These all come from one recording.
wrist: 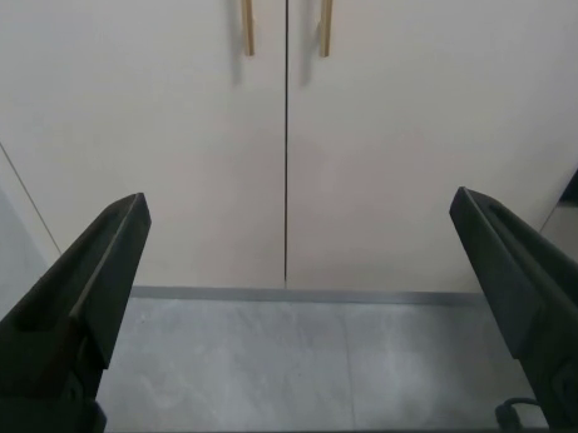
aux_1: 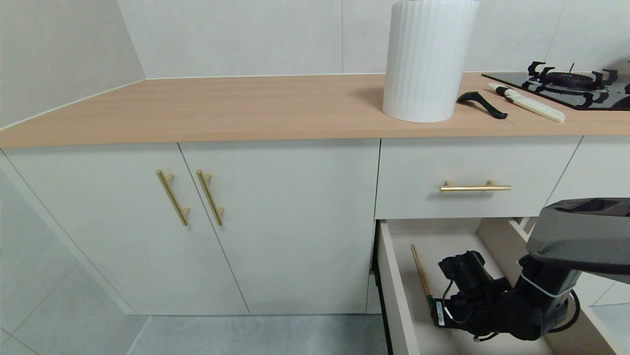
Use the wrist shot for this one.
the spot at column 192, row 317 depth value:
81.5 cm.
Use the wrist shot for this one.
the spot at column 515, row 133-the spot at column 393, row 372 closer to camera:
The spot at column 515, row 133.
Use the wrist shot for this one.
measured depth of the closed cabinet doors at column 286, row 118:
50.5 cm.
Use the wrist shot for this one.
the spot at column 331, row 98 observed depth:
48.2 cm.
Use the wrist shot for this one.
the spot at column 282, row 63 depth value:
45.5 cm.
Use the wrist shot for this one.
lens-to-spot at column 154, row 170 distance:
55.7 cm.
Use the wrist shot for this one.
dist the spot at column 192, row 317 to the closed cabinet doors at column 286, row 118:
49.2 cm.
